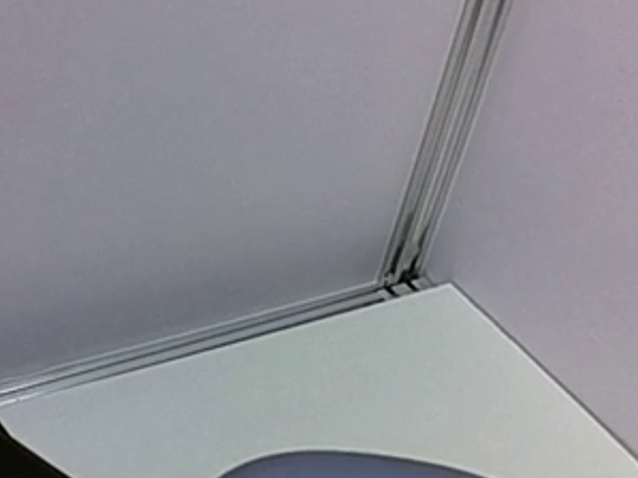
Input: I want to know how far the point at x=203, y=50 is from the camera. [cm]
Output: 52.8
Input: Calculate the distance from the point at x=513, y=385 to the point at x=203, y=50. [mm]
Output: 413
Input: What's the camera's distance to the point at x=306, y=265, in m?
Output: 0.746
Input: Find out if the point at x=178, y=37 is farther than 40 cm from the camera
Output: Yes
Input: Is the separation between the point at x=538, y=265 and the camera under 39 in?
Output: Yes
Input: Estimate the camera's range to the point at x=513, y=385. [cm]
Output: 66.7
